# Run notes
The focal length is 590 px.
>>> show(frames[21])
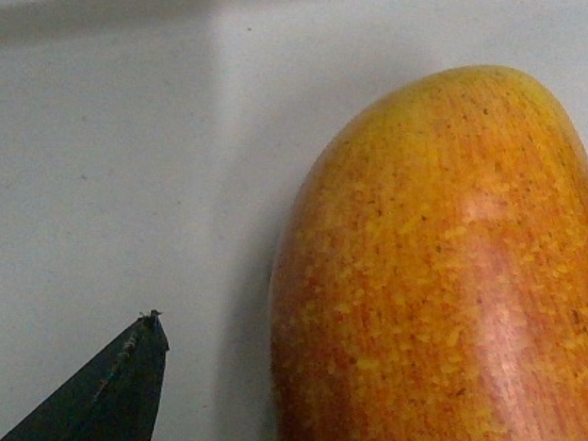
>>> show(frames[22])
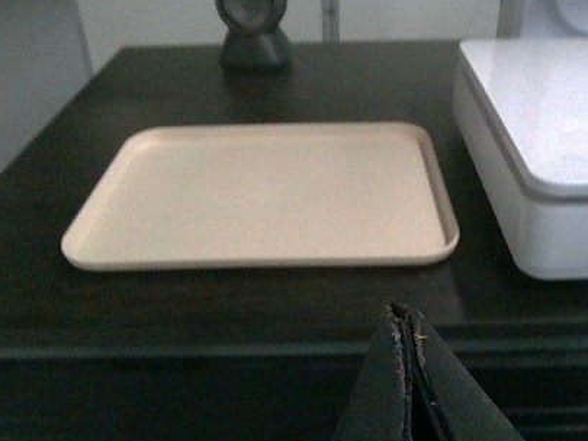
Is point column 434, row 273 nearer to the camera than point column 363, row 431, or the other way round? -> point column 363, row 431
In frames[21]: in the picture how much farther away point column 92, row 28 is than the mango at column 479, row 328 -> about 80 mm
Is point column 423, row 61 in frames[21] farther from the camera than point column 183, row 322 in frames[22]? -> no
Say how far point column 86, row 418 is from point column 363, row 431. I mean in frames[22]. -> about 413 mm
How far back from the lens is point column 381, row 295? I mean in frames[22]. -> about 401 mm
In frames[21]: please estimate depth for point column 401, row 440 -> about 64 mm
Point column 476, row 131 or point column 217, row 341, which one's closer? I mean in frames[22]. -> point column 217, row 341
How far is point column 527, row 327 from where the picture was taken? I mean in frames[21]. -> about 64 mm
